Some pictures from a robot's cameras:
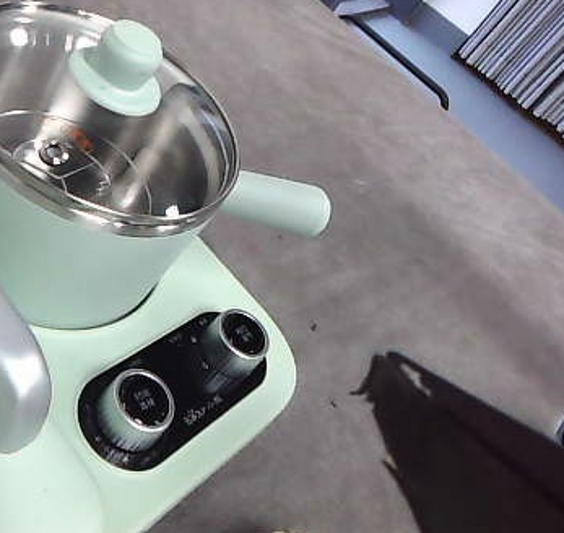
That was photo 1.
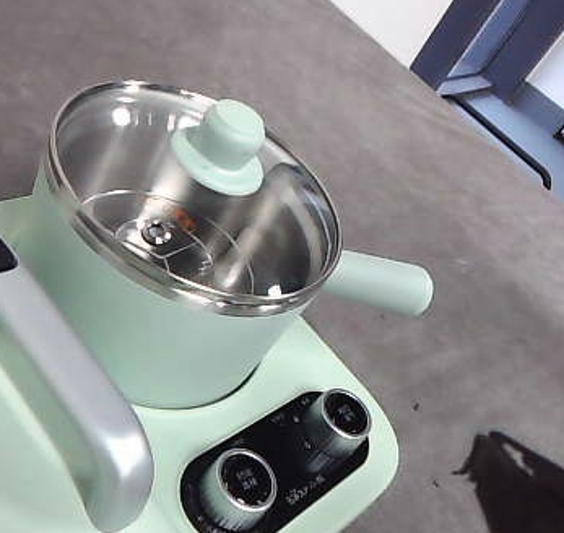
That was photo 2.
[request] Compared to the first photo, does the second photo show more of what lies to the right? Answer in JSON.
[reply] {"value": "no"}
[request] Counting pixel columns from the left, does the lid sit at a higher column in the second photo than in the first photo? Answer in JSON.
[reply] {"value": "yes"}
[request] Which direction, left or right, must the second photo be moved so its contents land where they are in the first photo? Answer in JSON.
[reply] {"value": "left"}
